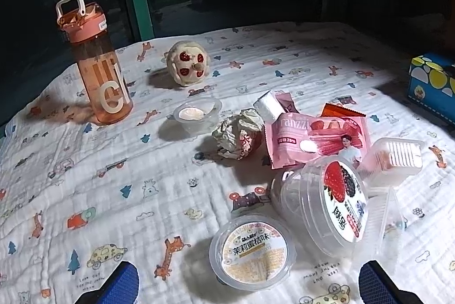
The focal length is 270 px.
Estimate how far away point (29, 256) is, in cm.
25.8
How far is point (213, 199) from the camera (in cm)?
30.5
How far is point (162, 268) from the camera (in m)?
0.249
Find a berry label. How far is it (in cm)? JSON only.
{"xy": [346, 200], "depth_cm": 22.9}
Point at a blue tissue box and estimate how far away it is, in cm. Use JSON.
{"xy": [437, 78], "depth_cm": 34.7}
